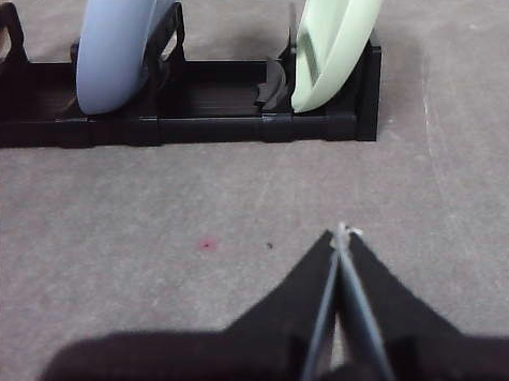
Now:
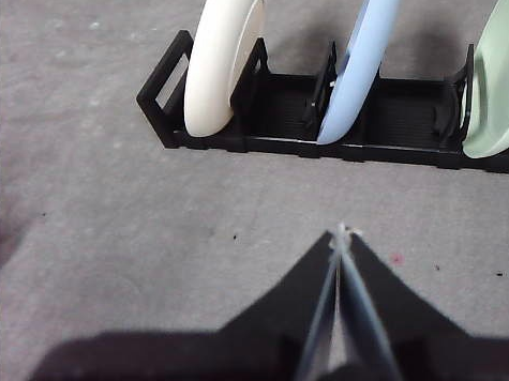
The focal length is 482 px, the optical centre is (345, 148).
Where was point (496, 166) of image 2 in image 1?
[337, 132]
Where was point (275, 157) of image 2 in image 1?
[22, 152]
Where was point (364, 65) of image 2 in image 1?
out of view
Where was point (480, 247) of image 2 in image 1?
[327, 214]
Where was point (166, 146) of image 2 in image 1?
out of view
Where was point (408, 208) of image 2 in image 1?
[225, 185]
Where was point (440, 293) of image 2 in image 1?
[275, 275]
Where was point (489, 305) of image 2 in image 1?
hidden
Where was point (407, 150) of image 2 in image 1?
[221, 119]
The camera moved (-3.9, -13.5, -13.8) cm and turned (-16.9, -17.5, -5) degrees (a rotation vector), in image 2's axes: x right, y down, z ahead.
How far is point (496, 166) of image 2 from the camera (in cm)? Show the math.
In image 1: (337, 132)
Lens distortion: small
Corrected for the turn = (337, 132) rotated by (16.9, 17.5, 5) degrees = (502, -15)
Disparity in y = -15 − 166 = -181 px
Pixels from centre = -15 − 148 = -163 px
Depth = (focal length × move down − pixels from centre × move ahead) / disparity = (482 × (-13.5) − (-163) × (-13.8)) / (-181) = (-6507 − 2249.4) / (-181) = -8756.4 / (-181) = 48.4 cm
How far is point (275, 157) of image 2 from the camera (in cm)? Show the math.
In image 1: (22, 152)
Lens distortion: small
Corrected for the turn = (22, 152) rotated by (16.9, 17.5, 5) degrees = (202, -5)
Disparity in y = -5 − 157 = -162 px
Pixels from centre = -5 − 148 = -153 px
Depth = (focal length × move down − pixels from centre × move ahead) / disparity = (482 × (-13.5) − (-153) × (-13.8)) / (-162) = (-6507 − 2111.4) / (-162) = -8618.4 / (-162) = 53.2 cm
